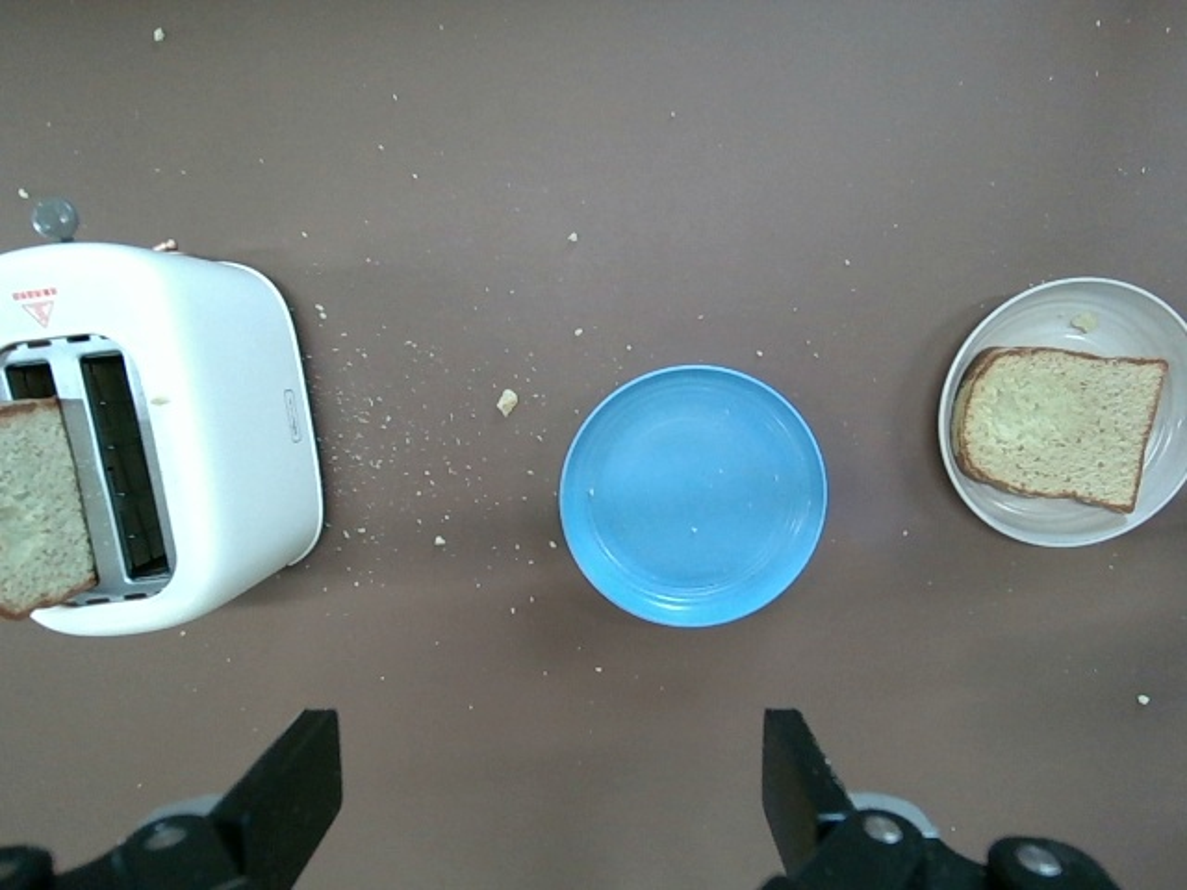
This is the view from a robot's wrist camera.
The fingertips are 39.1 cm off the table.
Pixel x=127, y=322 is 16.1 cm above the table.
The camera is 54.5 cm above the table.
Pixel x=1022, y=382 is 2.2 cm above the table.
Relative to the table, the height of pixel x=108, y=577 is 15.6 cm.
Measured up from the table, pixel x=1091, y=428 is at 2.4 cm.
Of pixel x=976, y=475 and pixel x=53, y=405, pixel x=53, y=405 is higher.
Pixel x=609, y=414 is 1.6 cm above the table.
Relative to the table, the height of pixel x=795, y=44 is 0.0 cm.
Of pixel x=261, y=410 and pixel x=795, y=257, pixel x=261, y=410 is higher.
